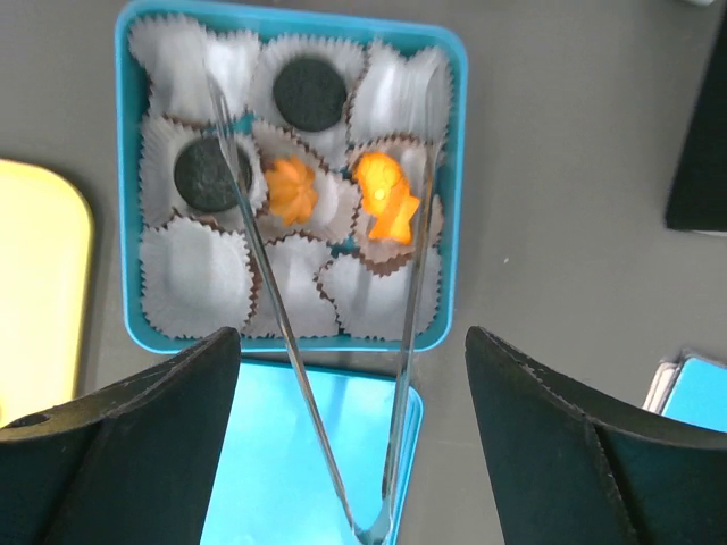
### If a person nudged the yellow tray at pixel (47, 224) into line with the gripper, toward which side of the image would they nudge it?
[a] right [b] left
a

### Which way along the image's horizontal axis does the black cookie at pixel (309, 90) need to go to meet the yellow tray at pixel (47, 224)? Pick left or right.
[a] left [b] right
a

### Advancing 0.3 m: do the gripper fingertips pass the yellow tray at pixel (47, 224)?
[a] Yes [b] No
a

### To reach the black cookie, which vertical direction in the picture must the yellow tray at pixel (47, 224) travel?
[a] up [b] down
a

